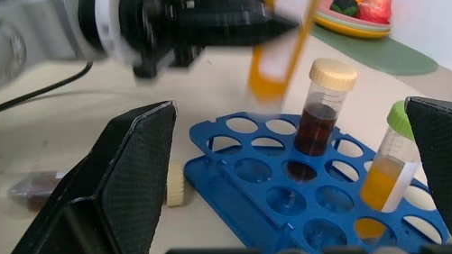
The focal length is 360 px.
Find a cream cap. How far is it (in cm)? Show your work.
Position in the image: (335, 76)
Edges: (311, 66), (354, 82)
Apparent size = sqrt((354 - 311)^2 + (82 - 66)^2) = 46 px
Real size: about 3.2 cm
Distance from the camera = focal length * real size / apparent size = 360 * 3.2 / 46 = 25.0 cm
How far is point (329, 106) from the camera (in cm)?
26.2
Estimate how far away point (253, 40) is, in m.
0.206
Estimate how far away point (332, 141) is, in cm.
31.2
